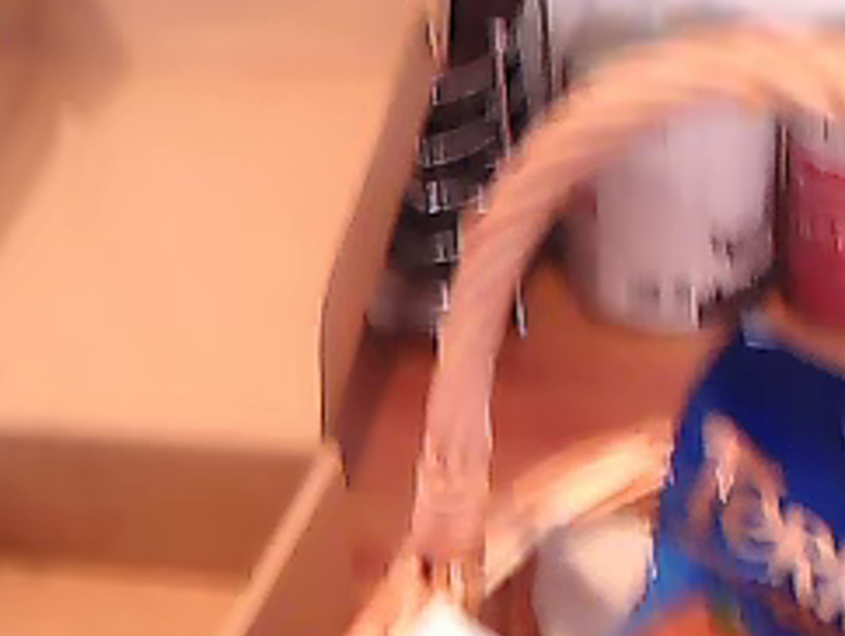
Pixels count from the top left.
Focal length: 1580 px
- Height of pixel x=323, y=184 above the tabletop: 10.9 cm
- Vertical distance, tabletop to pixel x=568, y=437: 0.0 cm
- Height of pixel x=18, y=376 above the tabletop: 6.7 cm
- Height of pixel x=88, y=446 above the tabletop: 5.3 cm
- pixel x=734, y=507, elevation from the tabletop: 14.0 cm
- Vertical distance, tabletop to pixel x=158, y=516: 2.4 cm
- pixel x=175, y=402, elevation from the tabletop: 6.6 cm
